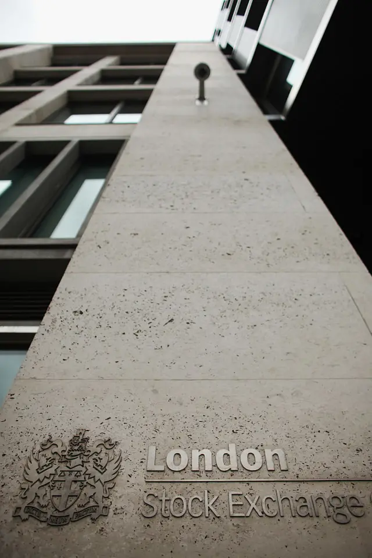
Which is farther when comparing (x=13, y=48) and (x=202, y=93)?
(x=13, y=48)

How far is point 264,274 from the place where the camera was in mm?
3746

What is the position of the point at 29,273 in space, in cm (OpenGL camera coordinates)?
(-205, 7, -463)

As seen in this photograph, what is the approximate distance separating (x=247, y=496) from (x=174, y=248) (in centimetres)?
264

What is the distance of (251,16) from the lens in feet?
48.3

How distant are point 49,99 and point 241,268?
971 centimetres

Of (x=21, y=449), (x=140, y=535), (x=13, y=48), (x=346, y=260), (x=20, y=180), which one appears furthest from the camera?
(x=13, y=48)

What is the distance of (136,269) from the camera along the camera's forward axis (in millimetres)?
3805

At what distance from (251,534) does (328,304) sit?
2.09 meters

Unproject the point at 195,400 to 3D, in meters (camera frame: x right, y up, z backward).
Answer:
(0.07, -0.89, -2.62)

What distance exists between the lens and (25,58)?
16219 millimetres

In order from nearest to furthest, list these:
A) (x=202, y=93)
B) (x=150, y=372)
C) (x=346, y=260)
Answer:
(x=150, y=372) → (x=346, y=260) → (x=202, y=93)

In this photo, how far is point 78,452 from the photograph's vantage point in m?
2.29

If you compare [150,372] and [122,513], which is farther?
[150,372]

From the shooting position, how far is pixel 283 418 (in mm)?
2500

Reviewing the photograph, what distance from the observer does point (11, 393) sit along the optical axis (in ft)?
8.69

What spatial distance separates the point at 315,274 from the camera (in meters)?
3.70

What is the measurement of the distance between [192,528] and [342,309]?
2.24 metres

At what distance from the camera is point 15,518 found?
2027 millimetres

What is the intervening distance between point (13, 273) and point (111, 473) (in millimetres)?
3268

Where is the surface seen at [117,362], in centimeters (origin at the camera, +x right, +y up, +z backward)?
(-56, -68, -288)

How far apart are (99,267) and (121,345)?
1117mm

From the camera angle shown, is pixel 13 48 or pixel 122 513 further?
pixel 13 48
